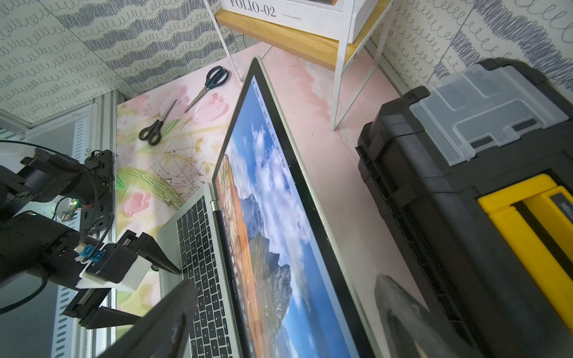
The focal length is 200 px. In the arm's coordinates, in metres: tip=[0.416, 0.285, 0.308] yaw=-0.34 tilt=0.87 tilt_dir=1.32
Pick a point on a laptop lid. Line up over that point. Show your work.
Laptop lid: pixel (266, 191)
Going straight down, the gripper lands at: (291, 282)
Offset right in the image ≈ -0.020 m
Offset up in the image ≈ 0.062 m
Image right, in the arm's axes = (cos(yaw), sin(yaw)) = (cos(-0.34), sin(-0.34)) = (0.943, -0.333)
Image up, in the arm's axes = (-sin(yaw), cos(yaw)) = (0.333, 0.943)
Move = offset right × image right + offset up × image up = -0.020 × (0.943, -0.333) + 0.062 × (0.333, 0.943) = (0.002, 0.065) m
Goal = tip + move = (0.416, 0.285) + (0.002, 0.065) = (0.418, 0.350) m
Distance to move = √(0.002² + 0.065²) = 0.065 m
Already lined up (within 0.02 m)? 0.065 ≥ 0.02, so no
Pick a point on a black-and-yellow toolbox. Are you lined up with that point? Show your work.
Black-and-yellow toolbox: pixel (464, 185)
Going straight down, the gripper lands at: (291, 282)
Offset right in the image ≈ 0.170 m
Offset up in the image ≈ 0.079 m
Image right, in the arm's axes = (cos(yaw), sin(yaw)) = (cos(-0.34), sin(-0.34)) = (0.943, -0.333)
Image up, in the arm's axes = (-sin(yaw), cos(yaw)) = (0.333, 0.943)
Move = offset right × image right + offset up × image up = 0.170 × (0.943, -0.333) + 0.079 × (0.333, 0.943) = (0.187, 0.018) m
Goal = tip + move = (0.416, 0.285) + (0.187, 0.018) = (0.603, 0.303) m
Distance to move = √(0.187² + 0.018²) = 0.188 m
Lined up (within 0.02 m)? 0.188 ≥ 0.02, so no
